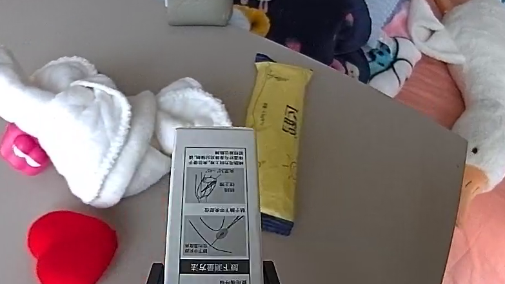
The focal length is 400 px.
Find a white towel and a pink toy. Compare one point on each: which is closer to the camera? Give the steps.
White towel: at (110, 142), depth ≈ 18.6 cm
Pink toy: at (17, 148), depth ≈ 20.7 cm
Comparison: 18.6 < 20.7
Closer: white towel
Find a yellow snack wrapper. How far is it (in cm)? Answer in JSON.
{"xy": [275, 104], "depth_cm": 26.2}
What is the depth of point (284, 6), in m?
0.474
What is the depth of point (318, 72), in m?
0.324
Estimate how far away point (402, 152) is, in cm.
28.0
